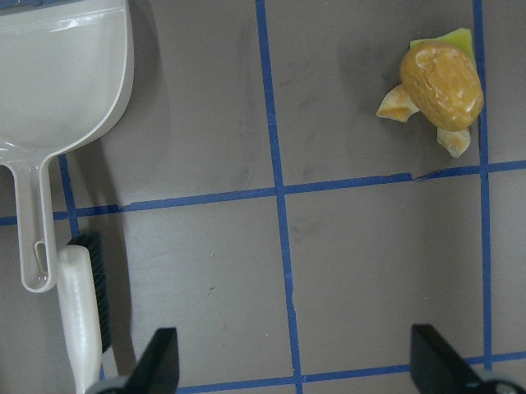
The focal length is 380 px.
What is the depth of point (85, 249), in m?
0.399
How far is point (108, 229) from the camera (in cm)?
44.4
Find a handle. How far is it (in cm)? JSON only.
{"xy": [37, 245], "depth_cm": 36.6}
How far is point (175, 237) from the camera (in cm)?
44.5
